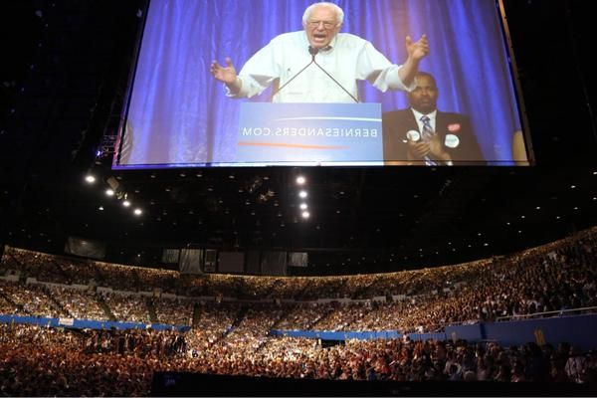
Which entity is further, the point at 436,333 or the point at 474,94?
the point at 436,333

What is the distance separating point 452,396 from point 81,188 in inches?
821

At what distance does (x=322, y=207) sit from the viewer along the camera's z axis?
68.8 feet

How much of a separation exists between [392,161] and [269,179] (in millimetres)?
8594

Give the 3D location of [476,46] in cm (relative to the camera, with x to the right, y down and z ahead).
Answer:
(381, -327, 899)

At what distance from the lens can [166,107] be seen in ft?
29.7

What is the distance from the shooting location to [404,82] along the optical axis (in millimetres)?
8773

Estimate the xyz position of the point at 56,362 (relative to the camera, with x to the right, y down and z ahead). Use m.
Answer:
(-6.17, 4.17, 10.68)

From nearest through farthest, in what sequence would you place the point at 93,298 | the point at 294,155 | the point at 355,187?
the point at 294,155
the point at 355,187
the point at 93,298

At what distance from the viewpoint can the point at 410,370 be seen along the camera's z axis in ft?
32.3

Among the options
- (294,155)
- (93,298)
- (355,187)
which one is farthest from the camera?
(93,298)

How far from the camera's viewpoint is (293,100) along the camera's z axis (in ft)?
28.6

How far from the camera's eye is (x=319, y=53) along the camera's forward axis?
9.05 m

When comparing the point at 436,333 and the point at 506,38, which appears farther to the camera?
the point at 436,333

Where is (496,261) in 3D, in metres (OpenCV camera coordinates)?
(14.29, 4.50, 30.36)

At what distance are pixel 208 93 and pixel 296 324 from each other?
106 feet

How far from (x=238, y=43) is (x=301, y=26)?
146 centimetres

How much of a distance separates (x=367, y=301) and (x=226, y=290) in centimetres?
1438

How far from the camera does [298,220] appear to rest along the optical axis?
2444cm

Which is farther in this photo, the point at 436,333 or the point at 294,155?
the point at 436,333

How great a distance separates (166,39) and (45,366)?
26.1 feet

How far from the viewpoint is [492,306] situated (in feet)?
56.9

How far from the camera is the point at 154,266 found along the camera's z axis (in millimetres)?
38938
